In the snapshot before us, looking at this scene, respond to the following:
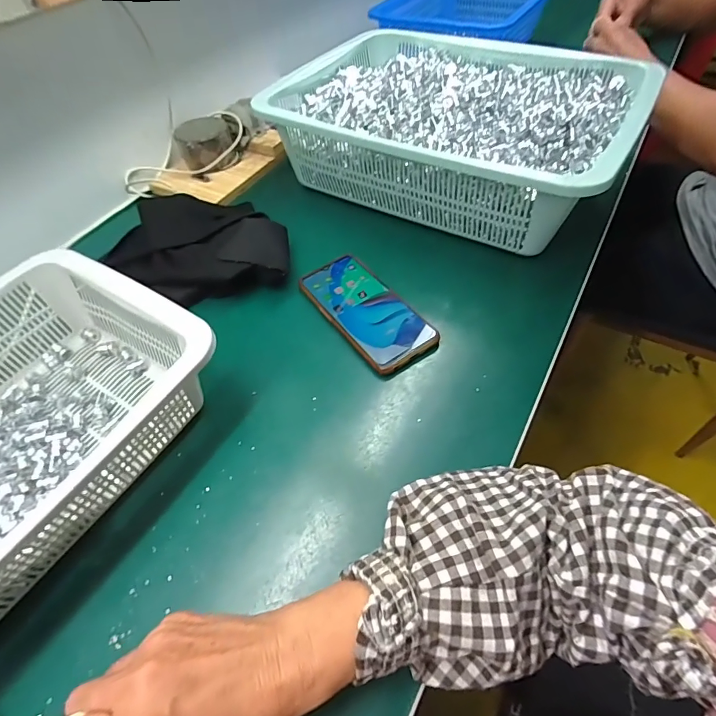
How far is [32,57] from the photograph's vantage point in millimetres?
588

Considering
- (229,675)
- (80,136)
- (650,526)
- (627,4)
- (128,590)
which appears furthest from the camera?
(627,4)

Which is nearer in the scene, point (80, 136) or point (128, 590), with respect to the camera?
point (128, 590)

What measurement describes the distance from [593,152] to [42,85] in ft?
2.432

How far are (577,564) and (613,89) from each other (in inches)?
21.99

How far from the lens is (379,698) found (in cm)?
26.1

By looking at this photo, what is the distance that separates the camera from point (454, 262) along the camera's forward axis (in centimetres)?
54.0

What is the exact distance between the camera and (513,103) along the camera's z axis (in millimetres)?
505

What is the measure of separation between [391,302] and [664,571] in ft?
1.036

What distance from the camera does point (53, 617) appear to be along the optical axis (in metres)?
0.320

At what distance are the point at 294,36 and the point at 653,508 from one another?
1.486m

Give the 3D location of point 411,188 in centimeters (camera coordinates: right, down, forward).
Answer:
(6.3, -19.9, 49.5)

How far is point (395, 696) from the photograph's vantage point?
0.858 feet

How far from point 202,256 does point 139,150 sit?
1.402 feet

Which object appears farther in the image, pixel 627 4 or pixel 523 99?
pixel 627 4

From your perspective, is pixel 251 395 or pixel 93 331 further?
pixel 93 331

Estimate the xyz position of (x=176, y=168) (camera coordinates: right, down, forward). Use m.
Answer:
(-0.282, -0.293, 0.655)

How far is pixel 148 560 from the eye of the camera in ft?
1.057

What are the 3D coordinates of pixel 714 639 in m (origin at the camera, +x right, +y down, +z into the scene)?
(0.165, 0.130, 0.195)

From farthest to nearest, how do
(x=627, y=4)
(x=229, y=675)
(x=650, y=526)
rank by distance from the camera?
(x=627, y=4) → (x=650, y=526) → (x=229, y=675)

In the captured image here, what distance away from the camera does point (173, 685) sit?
0.640 feet

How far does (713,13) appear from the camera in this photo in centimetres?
85.5

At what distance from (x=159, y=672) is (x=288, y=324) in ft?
1.037
